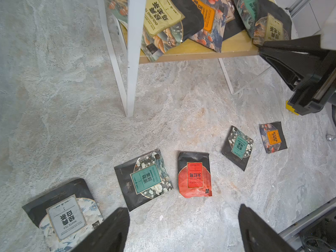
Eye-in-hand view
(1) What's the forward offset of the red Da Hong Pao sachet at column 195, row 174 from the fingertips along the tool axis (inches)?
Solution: 6.5 inches
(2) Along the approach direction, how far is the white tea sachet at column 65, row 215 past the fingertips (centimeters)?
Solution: 7.7 centimeters
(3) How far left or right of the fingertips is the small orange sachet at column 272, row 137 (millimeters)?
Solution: right: 256 millimeters
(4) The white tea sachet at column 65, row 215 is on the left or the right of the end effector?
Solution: left
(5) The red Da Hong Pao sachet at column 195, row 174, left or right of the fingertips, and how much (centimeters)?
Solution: right: 2.2 centimeters
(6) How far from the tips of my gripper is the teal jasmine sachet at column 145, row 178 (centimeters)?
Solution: 18.7 centimeters
